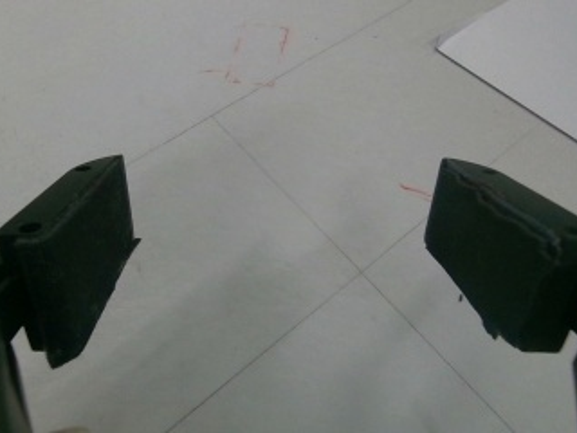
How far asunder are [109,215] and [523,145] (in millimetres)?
165

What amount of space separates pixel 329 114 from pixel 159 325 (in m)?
0.112

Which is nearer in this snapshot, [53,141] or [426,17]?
[53,141]

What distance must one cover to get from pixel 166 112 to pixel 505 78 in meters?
0.156

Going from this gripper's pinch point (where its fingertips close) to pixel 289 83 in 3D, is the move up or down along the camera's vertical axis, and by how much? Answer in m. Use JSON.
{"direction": "up", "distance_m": 0.057}

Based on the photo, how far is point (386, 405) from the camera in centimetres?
12.2

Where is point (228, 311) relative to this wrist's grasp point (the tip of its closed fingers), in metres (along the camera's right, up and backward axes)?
(-0.016, -0.037, -0.024)

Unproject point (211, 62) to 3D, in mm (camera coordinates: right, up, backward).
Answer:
(-37, 75, -186)

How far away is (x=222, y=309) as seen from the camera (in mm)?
132

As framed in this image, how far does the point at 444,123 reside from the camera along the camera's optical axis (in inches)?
6.89

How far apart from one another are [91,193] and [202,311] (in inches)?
2.62

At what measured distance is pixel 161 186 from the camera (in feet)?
0.500

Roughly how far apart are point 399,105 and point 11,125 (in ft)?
0.566

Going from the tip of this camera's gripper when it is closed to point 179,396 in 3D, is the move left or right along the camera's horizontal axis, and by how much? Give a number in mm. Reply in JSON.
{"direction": "left", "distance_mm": 29}

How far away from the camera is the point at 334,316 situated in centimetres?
13.3

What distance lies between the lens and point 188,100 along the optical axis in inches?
6.88

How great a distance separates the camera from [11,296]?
0.064 meters

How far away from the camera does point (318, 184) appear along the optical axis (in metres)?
0.157

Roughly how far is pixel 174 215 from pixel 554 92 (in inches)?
6.92

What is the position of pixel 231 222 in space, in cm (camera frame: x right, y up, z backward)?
(-2.2, -0.2, -14.7)

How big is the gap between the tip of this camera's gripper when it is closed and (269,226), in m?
0.041

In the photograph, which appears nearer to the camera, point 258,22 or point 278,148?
point 278,148

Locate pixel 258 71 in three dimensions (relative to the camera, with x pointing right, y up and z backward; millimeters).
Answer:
(-14, 69, -185)

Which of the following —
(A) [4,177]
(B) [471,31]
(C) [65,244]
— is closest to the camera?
(C) [65,244]

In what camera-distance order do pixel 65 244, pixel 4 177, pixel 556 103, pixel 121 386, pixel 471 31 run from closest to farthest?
pixel 65 244
pixel 121 386
pixel 4 177
pixel 556 103
pixel 471 31

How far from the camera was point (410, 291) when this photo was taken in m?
0.139

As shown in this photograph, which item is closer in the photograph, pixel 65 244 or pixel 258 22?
pixel 65 244
